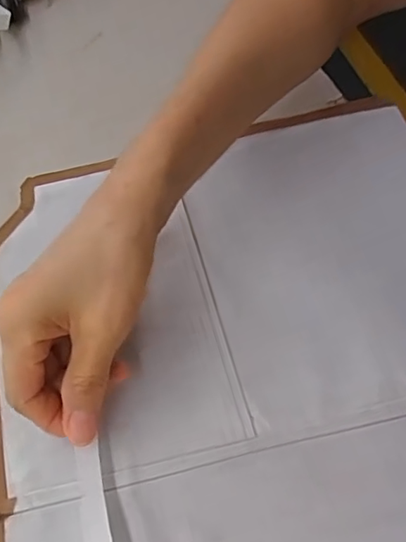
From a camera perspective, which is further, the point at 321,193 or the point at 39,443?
the point at 321,193

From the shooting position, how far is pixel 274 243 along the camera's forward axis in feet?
1.189

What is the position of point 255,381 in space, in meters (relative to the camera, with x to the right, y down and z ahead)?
(0.027, 0.058, 0.317)

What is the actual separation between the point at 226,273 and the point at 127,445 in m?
0.114

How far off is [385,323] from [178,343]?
121mm

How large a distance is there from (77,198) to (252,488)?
0.203 metres

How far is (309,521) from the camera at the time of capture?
29.0cm

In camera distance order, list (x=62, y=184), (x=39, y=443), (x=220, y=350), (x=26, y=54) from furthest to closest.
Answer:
(x=26, y=54), (x=62, y=184), (x=220, y=350), (x=39, y=443)

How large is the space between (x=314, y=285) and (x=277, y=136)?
0.114 metres

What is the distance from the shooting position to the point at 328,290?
35.2cm

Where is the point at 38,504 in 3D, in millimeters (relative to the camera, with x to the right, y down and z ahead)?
(-81, 112, 279)

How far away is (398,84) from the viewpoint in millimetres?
388

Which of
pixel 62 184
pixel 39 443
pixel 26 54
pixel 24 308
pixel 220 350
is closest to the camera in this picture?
pixel 24 308

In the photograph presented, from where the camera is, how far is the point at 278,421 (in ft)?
1.007

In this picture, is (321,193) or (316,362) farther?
(321,193)

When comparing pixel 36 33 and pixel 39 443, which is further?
pixel 36 33

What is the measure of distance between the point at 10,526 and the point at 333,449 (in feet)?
0.538

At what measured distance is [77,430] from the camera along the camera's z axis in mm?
271

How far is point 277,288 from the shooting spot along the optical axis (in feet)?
1.141

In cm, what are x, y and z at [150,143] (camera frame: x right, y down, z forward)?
(-2.7, -6.6, 27.8)

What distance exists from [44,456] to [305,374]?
0.476 feet

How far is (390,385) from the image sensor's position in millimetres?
318

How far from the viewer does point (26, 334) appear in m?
0.250
